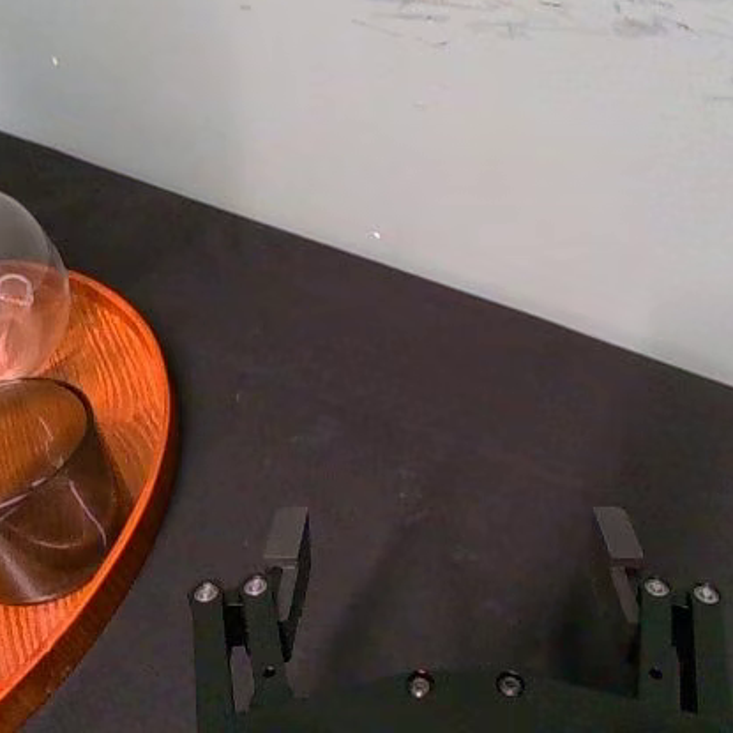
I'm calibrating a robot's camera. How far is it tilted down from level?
42°
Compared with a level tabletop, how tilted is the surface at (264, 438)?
0°
